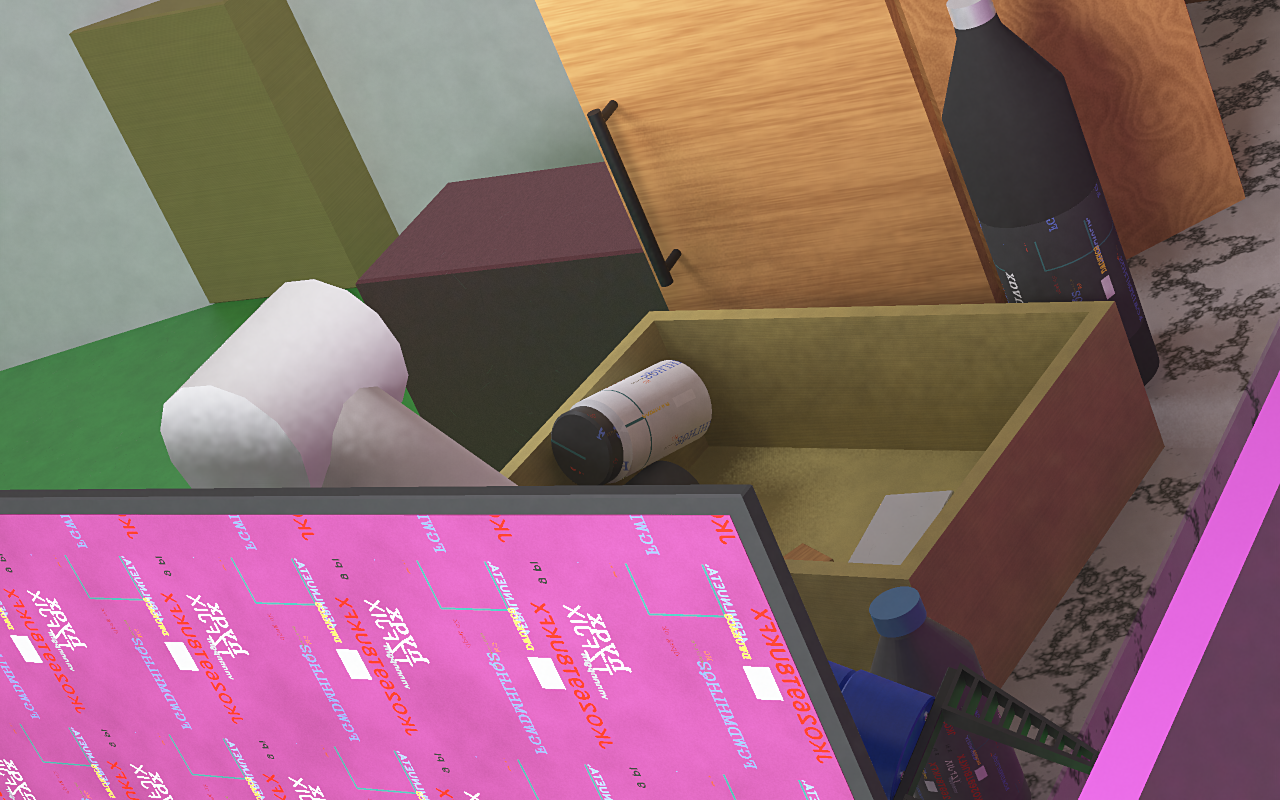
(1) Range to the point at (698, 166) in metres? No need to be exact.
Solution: 2.1 m
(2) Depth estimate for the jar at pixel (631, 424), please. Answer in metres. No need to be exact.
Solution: 1.9 m
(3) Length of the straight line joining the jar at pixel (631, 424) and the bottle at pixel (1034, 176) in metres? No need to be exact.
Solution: 0.3 m
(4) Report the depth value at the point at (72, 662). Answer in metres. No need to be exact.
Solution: 1.3 m
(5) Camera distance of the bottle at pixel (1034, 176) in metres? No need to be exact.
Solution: 1.8 m
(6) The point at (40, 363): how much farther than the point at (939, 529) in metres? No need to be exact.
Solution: 3.6 m
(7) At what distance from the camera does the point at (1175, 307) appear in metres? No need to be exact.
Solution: 2.0 m
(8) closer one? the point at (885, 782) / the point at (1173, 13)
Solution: the point at (885, 782)
